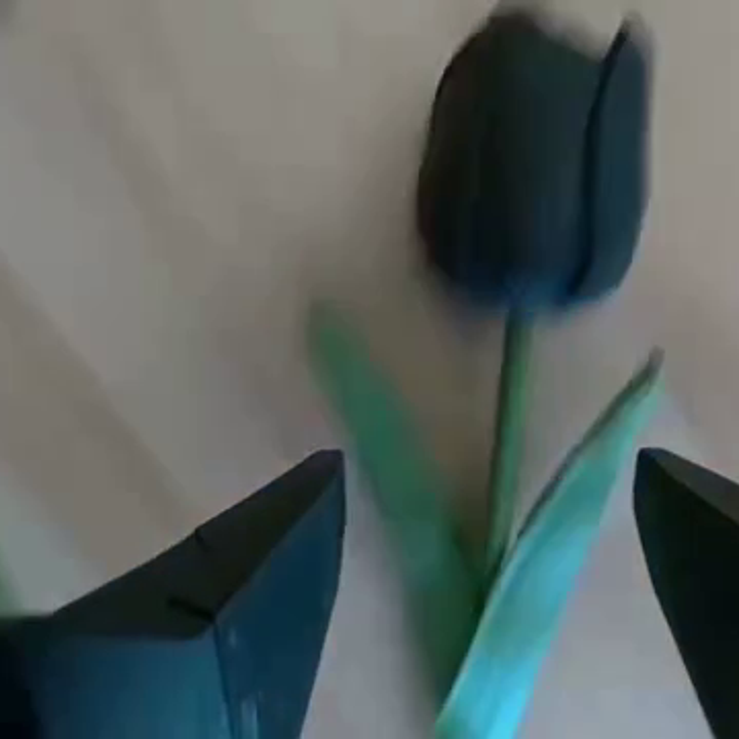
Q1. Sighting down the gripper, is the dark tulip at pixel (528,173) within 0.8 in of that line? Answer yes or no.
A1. No

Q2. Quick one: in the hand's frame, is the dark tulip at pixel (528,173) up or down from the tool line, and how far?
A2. 4.7 cm up

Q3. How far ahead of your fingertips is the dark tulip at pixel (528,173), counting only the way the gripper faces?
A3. 1.7 cm

